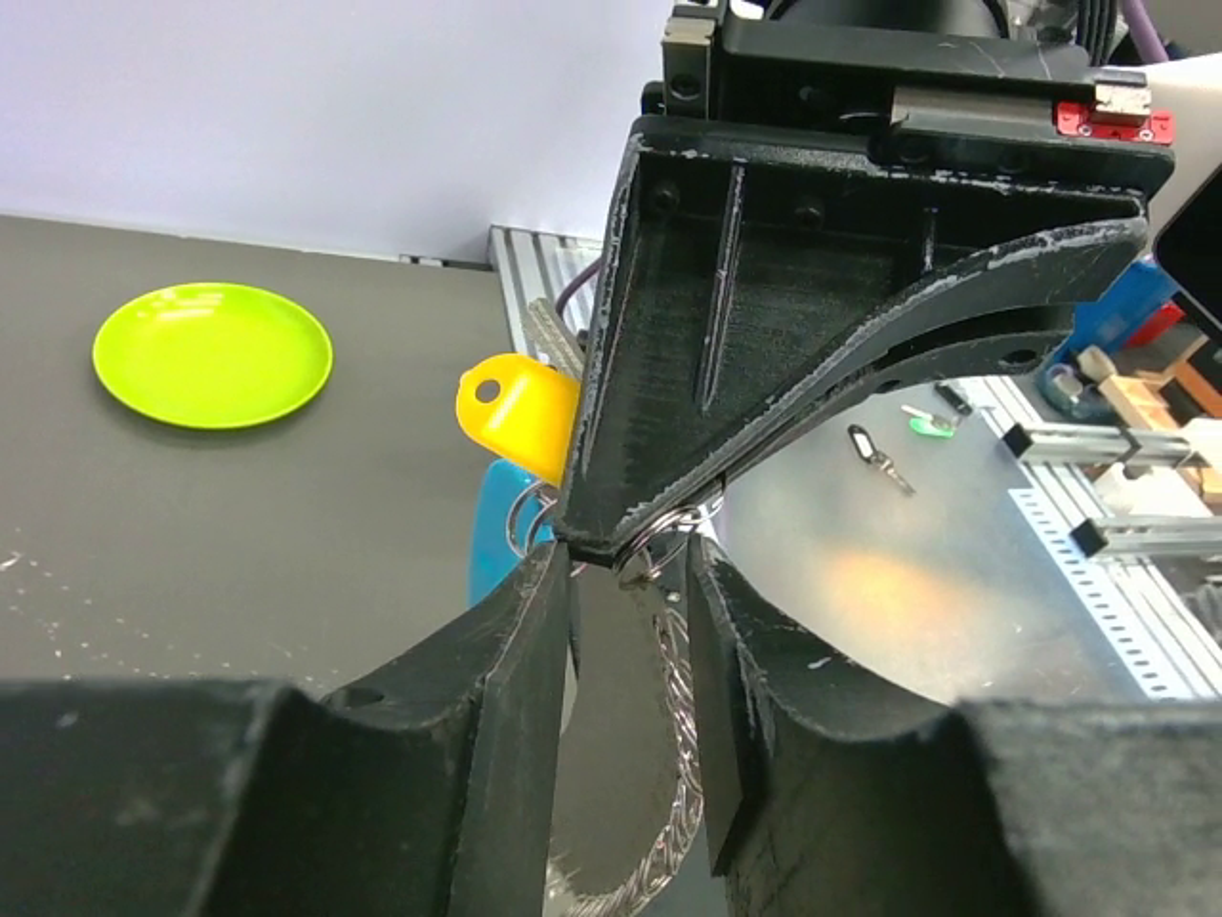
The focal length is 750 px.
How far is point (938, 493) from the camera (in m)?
0.686
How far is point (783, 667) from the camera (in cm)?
8.3
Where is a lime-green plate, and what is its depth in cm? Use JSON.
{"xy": [197, 354], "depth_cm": 53.3}
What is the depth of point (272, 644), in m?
0.417
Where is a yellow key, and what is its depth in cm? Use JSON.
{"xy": [516, 405], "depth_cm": 15.0}
